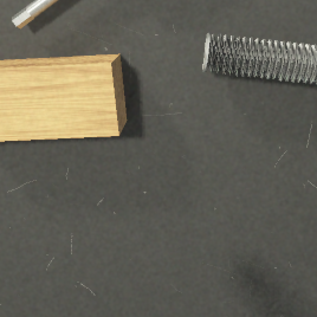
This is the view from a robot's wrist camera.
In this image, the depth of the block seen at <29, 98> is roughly 0.261m.
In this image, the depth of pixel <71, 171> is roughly 0.306m.
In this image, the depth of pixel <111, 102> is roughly 0.258m.
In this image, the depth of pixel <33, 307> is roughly 0.341m.
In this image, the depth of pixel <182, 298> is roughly 0.330m.
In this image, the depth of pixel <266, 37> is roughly 0.272m.
